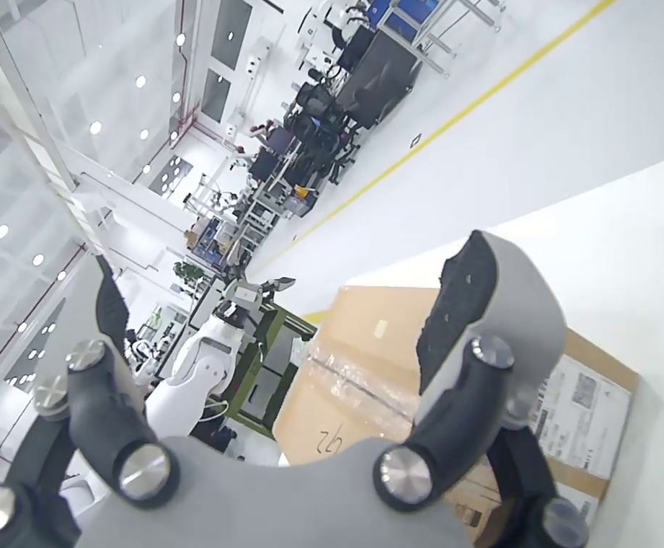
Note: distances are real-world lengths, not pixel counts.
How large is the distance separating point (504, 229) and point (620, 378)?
285 millimetres

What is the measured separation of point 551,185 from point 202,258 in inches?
200.06

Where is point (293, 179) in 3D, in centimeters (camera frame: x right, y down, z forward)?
(-53.1, -128.0, 453.9)

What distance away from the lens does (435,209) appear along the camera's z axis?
2.225 meters

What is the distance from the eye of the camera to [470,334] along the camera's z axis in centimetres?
8.1

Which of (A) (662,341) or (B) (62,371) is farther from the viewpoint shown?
(A) (662,341)

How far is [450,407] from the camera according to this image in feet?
0.228

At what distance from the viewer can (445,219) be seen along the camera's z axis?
2.067 m

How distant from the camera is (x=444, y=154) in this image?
2497mm

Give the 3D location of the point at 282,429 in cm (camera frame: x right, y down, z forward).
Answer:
(-7.0, 21.3, 48.5)

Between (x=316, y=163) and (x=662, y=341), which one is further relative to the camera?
(x=316, y=163)

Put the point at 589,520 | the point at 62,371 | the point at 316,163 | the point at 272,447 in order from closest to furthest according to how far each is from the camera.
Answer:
the point at 62,371, the point at 589,520, the point at 272,447, the point at 316,163

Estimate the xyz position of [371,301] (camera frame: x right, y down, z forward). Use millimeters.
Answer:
(48, 34, 451)

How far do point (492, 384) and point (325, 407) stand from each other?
0.379 m

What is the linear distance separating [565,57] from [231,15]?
5442mm

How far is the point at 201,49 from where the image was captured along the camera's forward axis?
5.259 m

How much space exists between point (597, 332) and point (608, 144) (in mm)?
1348

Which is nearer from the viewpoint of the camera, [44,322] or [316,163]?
[316,163]

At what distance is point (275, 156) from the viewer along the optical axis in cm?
450.0

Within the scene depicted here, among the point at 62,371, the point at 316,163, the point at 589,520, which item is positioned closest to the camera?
the point at 62,371

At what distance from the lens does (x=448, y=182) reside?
2239 millimetres

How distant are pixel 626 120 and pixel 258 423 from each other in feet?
6.951

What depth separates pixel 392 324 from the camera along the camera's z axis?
1.264 ft
